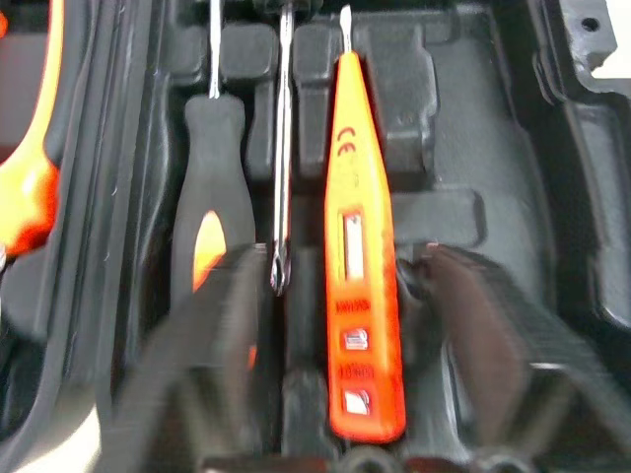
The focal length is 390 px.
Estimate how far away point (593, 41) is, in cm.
11.0
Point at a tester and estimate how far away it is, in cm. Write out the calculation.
Location: (359, 247)
Opposite edges: (357, 55), (368, 441)
Span in pixels = √((368 - 357)² + (441 - 55)²) = 386 px
Real span ≈ 10.9 cm
Depth = focal length · real span / span in pixels = 390 · 10.9 / 386 = 11.0 cm
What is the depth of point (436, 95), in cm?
11.4
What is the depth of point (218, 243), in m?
0.103
